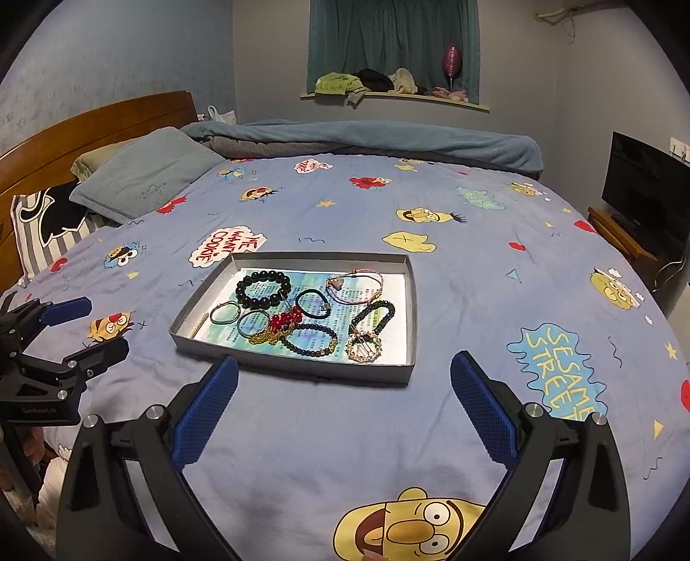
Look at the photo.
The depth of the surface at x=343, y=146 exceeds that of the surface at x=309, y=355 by 804 millimetres.
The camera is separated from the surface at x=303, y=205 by 643 millimetres.
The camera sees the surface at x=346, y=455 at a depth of 193 millimetres.
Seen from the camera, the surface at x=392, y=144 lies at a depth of 1042 millimetres.
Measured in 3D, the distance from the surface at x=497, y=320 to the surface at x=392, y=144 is 988 millimetres.
